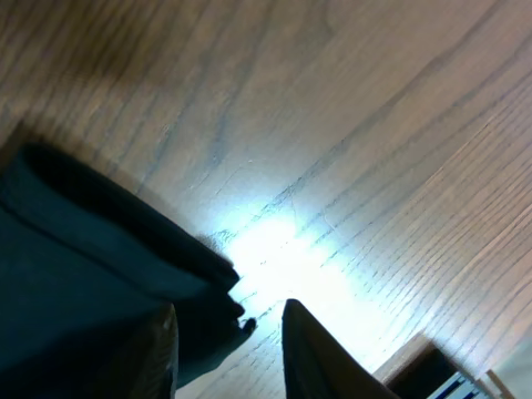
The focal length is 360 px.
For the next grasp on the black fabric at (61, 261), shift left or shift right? Left.
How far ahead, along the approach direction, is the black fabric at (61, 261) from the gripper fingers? 0.064 m.
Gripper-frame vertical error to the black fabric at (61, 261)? 0.023 m down.
